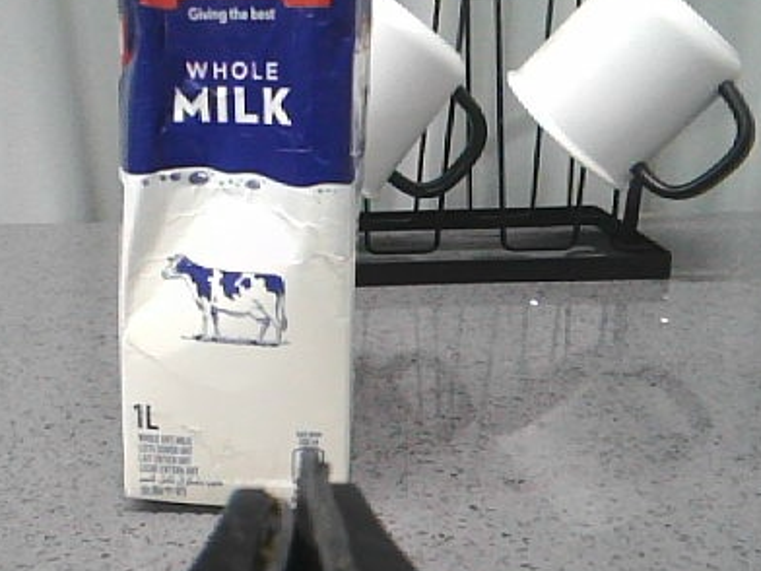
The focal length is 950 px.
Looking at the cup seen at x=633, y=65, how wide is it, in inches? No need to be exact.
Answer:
Looks like 5 inches.
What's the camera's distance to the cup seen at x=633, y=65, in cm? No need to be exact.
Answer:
The depth is 48 centimeters.
